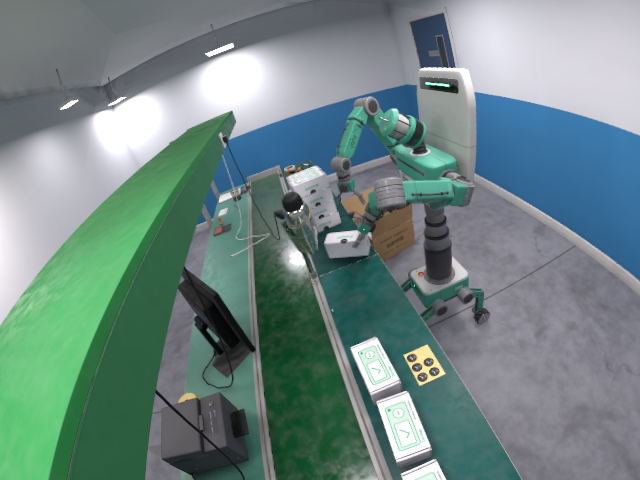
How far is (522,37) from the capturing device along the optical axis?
165.5cm

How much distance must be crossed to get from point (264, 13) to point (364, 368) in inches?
160.15

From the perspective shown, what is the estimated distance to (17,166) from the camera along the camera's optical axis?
1.440 meters

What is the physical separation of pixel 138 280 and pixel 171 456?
0.678m

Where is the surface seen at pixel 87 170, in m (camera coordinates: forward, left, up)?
(2.440, 2.406, 0.719)

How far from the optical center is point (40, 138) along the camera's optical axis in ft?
5.713

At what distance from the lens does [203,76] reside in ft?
10.968

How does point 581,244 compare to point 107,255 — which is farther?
point 581,244

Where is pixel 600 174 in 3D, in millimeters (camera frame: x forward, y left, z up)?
(1501, -2041, 477)

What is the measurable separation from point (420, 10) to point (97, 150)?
13.328 ft

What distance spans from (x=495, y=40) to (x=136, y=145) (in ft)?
14.488

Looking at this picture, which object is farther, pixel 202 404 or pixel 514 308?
pixel 514 308

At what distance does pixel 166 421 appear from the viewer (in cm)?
79.2

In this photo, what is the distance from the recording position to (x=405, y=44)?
134.60 inches

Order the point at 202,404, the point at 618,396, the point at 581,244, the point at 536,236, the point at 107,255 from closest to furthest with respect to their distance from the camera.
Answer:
the point at 107,255 < the point at 202,404 < the point at 618,396 < the point at 581,244 < the point at 536,236

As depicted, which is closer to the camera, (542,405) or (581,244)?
(542,405)

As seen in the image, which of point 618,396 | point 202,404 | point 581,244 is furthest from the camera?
point 581,244

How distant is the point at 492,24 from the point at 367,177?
266.4cm

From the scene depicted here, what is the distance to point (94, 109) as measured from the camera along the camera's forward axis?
8.956 feet

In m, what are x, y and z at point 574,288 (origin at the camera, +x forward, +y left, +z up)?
(1.660, -1.870, -0.356)

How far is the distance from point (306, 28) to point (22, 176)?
359.8 centimetres

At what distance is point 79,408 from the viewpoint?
0.195 meters

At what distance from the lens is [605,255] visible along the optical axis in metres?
1.636
